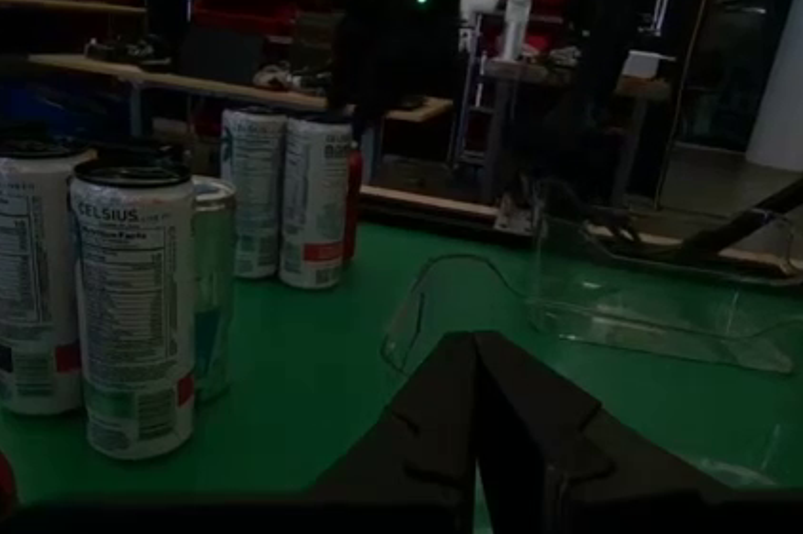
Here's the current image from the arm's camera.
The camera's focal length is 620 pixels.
- the binned can at pixel <134, 200> left-right relation to gripper: Left
- the binned can at pixel <134, 200> forward separation from fingertips along the gripper's axis: 0.177 m
